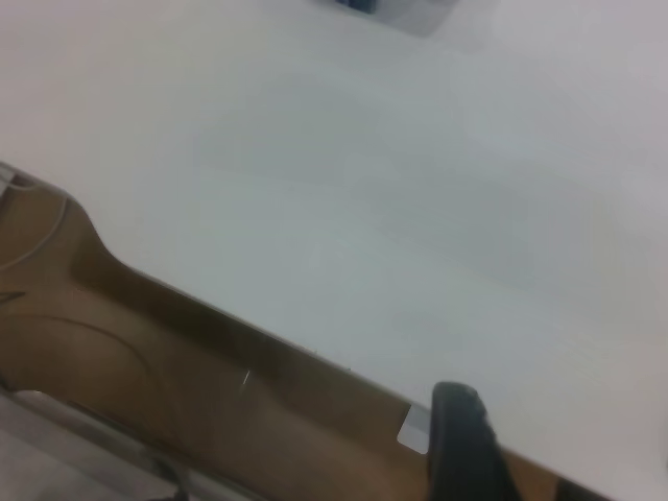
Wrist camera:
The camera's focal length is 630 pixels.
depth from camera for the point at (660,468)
11.7 cm
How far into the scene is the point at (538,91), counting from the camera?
40.7 cm
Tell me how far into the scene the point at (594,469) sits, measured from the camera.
34.9 cm
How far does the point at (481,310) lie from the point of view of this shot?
37.3 cm
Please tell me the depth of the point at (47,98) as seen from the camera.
41.5 cm
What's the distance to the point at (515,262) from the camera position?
37.9 cm
